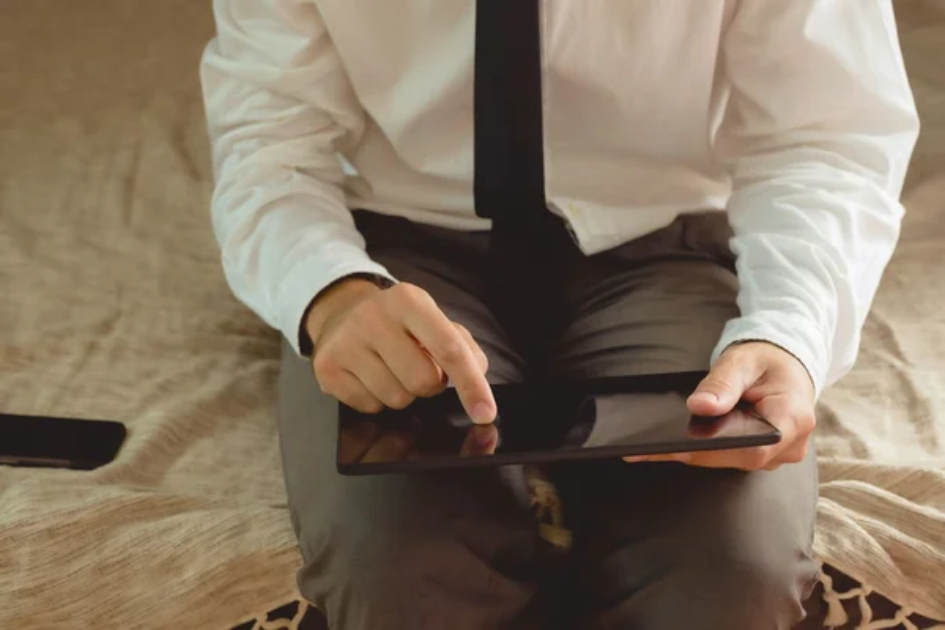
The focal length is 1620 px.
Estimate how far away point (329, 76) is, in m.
1.115
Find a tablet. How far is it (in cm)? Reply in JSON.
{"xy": [545, 426], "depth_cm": 93.9}
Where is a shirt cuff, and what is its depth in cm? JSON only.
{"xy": [783, 339], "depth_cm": 98.3}
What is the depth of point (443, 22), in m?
1.092
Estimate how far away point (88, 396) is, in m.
1.205
